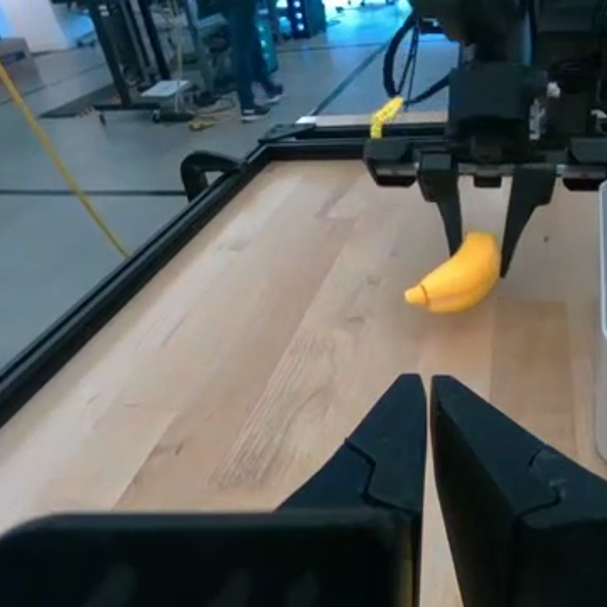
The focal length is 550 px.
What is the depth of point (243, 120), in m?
3.501
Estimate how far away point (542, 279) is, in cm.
41.3
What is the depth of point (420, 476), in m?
0.066
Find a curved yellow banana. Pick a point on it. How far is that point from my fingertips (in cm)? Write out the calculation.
Where the fingertips would meet: pixel (431, 405), depth: about 11.0 cm
Curved yellow banana: pixel (456, 285), depth: about 35.8 cm
Ahead = object depth - fingertip depth = 35.8 - 11.0 = 24.8 cm
Right of the fingertips: about 3.9 cm
Down from the fingertips: about -3.5 cm
Straight-line distance = sqrt(ahead^2 + right^2 + down^2) = sqrt(24.8^2 + 3.9^2 + (-3.5)^2) = 25.3 cm
